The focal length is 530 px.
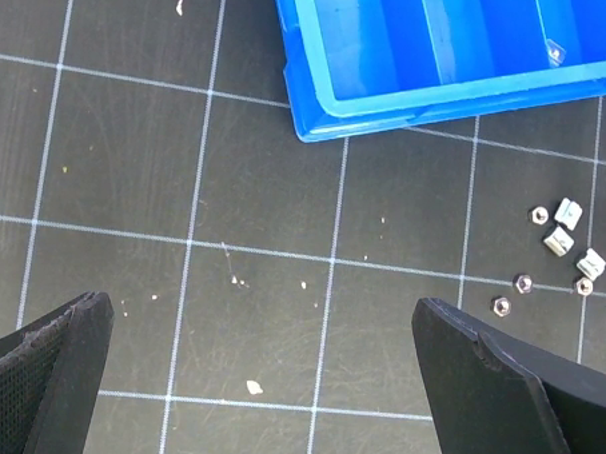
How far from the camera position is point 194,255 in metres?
0.364

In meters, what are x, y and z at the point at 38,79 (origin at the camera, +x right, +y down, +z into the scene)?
(-0.181, -0.101, 0.349)

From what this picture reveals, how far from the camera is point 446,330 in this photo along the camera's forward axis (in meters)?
0.124

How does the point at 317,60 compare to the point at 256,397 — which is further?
the point at 256,397

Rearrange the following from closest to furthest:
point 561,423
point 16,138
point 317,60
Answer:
point 561,423 → point 317,60 → point 16,138

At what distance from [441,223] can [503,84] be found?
11.7 centimetres

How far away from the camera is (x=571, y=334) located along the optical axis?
42.7 centimetres

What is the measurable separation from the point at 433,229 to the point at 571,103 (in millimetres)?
163

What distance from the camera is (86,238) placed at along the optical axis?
1.143 feet

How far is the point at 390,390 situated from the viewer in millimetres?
389

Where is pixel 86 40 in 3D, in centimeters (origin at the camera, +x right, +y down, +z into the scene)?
(-15.1, -12.9, 35.8)

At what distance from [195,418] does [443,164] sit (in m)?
0.264

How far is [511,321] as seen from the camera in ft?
1.365

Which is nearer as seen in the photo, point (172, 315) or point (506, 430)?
point (506, 430)

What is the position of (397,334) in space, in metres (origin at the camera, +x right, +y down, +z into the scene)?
(0.070, 0.081, 0.394)

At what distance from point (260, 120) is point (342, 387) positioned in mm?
203

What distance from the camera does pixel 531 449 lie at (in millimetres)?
85

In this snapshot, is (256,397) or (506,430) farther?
(256,397)

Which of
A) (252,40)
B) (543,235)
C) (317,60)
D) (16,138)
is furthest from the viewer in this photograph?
(543,235)

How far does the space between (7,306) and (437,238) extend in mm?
310

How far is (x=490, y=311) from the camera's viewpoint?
16.25 inches

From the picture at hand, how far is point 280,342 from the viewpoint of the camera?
0.373m

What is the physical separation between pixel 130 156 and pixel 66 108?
5.4 centimetres
